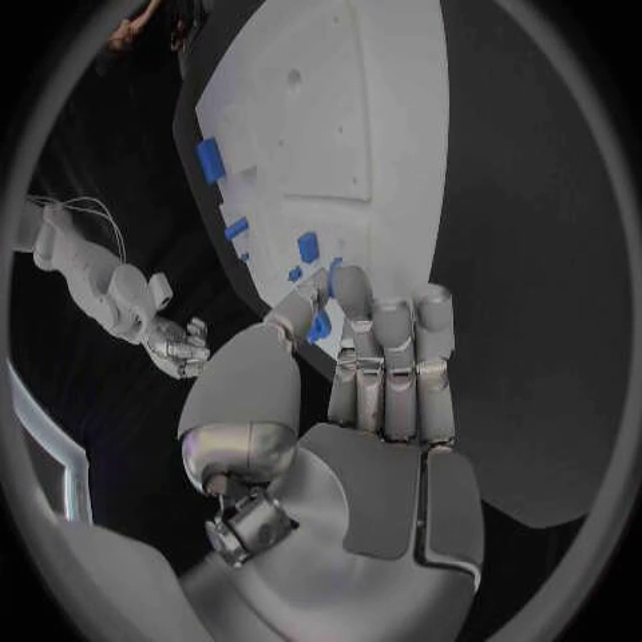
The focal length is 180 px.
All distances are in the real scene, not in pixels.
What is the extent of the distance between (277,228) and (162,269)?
90.3 cm

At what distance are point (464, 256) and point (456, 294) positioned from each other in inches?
1.12

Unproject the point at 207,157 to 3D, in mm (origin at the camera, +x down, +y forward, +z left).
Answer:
(-202, 202, 176)

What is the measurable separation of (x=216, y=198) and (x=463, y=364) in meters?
0.484

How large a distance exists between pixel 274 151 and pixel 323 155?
0.062m

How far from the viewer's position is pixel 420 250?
4.70 inches

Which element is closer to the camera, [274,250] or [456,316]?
[456,316]

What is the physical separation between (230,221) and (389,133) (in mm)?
296

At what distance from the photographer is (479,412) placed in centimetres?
15.5

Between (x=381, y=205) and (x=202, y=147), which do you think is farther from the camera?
(x=202, y=147)

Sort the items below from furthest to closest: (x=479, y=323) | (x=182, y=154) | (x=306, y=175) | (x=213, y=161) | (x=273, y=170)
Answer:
(x=182, y=154)
(x=213, y=161)
(x=273, y=170)
(x=306, y=175)
(x=479, y=323)

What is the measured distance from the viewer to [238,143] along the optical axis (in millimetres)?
155

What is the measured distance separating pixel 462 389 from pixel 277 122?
28.3 centimetres

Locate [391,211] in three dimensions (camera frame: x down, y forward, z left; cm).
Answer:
(-6.4, 11.9, -4.9)

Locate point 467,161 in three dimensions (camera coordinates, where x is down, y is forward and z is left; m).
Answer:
(-0.074, 0.069, -0.082)

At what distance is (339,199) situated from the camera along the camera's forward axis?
141 millimetres

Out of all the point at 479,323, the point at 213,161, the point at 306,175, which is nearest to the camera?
the point at 479,323

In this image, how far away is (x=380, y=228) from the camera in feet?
0.432

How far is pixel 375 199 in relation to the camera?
0.122m

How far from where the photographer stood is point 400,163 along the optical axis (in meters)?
0.095

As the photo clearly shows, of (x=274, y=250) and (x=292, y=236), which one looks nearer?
(x=292, y=236)

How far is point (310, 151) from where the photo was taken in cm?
12.2

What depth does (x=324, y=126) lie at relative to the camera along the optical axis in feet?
0.338
